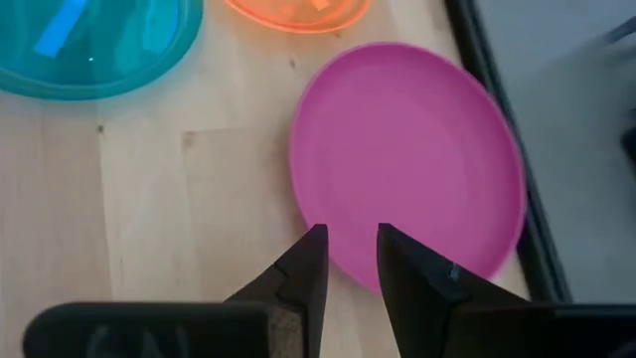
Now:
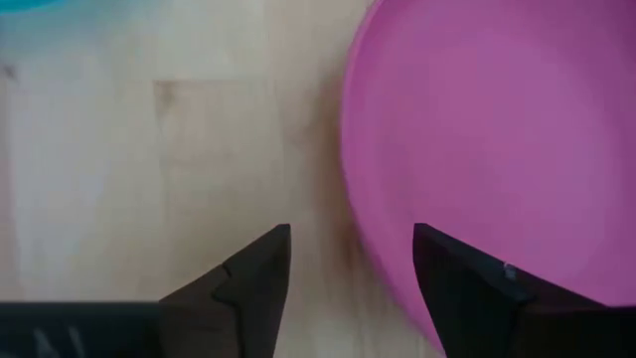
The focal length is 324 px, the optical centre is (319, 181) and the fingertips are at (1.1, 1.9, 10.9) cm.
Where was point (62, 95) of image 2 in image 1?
[129, 142]
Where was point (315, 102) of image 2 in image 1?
[273, 142]
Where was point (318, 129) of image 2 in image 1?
[275, 160]
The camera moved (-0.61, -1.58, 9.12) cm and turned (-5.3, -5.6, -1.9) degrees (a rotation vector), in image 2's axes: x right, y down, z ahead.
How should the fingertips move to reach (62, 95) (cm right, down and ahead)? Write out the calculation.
In image 1: (129, 142)
Lens distortion: small
With the camera's turn undone = (129, 142) rotated by (5.3, 5.6, 1.9) degrees = (169, 108)
Parallax in x = 169 - 62 = 107 px
Pixels from centre = 169 - 319 = -150 px
Depth = (focal length * move right - pixels from centre * move ahead) / parallax = (324 * (-0.61) - (-150) * 9.12) / 107 = (-197.64 - (-1368)) / 107 = 1170.36 / 107 = 10.9 cm
Right of the camera ≈ -8.8 cm
Down from the camera ≈ -2.9 cm
From the fingertips = (right, down, depth) - fingertips = (-8.8, -2.9, 10.9) - (1.1, 1.9, 10.9) = (-9.9, -4.8, 0.0) cm
Is that point where the fingertips would close? no
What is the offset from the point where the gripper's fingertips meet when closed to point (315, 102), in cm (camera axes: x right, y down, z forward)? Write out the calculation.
In image 1: (273, 142)
Lens distortion: small, but the point shifts too little to triangulate reliably
Depth by eye ≈ 13.2 cm
Right of the camera = (x - centre x) * depth / focal length = (315 - 319) * 13.2 / 324 = -0.2 cm
Down from the camera = (y - centre y) * depth / focal length = (102 - 181) * 13.2 / 324 = -3.2 cm
From the fingertips = (right, down, depth) - fingertips = (-0.2, -3.2, 13.2) - (1.1, 1.9, 10.9) = (-1.3, -5.1, 2.3) cm
Is that point where the fingertips would close? no
